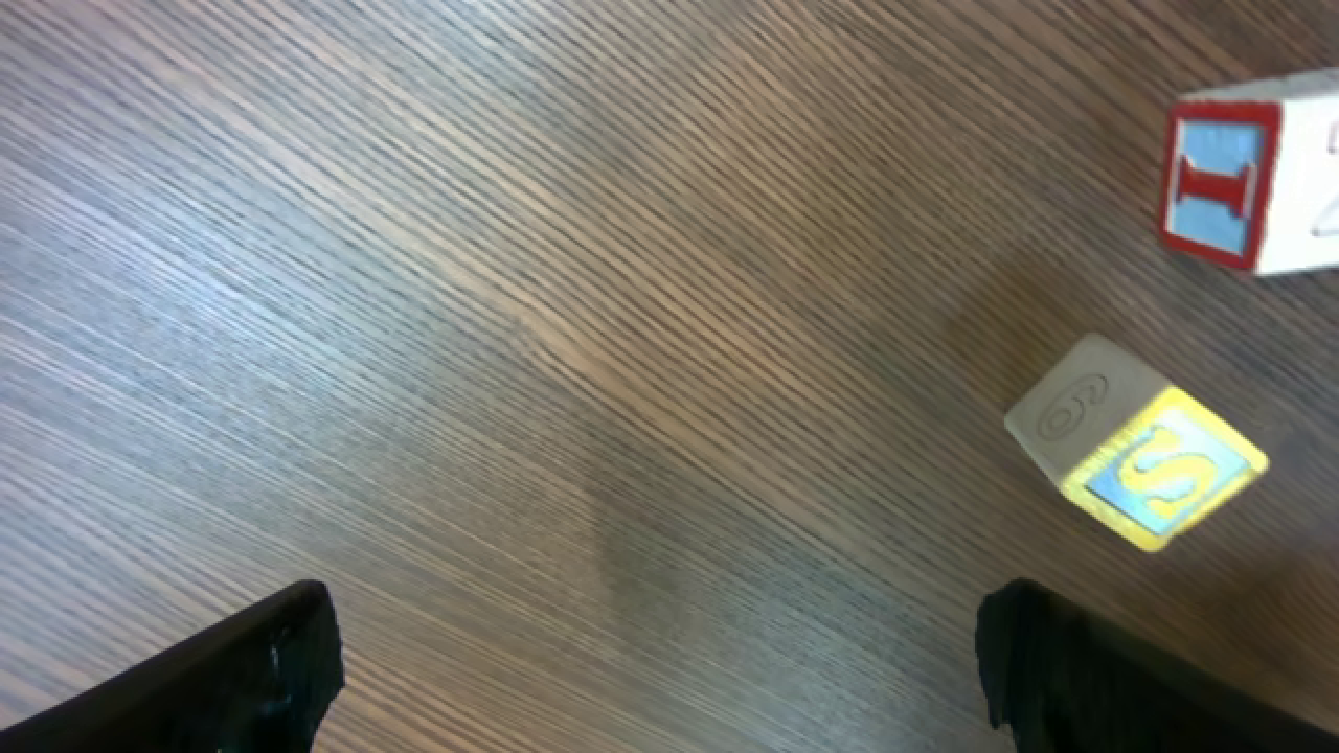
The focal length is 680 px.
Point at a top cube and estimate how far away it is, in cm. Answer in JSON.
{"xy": [1247, 216], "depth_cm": 11.9}
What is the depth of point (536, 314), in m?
0.165
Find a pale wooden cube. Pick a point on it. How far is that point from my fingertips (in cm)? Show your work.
Where the fingertips would meet: pixel (663, 618), depth ≈ 9.5 cm
Pale wooden cube: pixel (1141, 457), depth ≈ 13.4 cm
Forward = object depth - fingertip depth = 13.4 - 9.5 = 3.9 cm
Right of the fingertips ≈ 9.5 cm
Down from the fingertips ≈ -1.8 cm
Distance = √(forward² + right² + down²) = √(3.9² + 9.5² + (-1.8)²) = 10.4 cm
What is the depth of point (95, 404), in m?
0.184
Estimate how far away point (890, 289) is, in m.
0.156
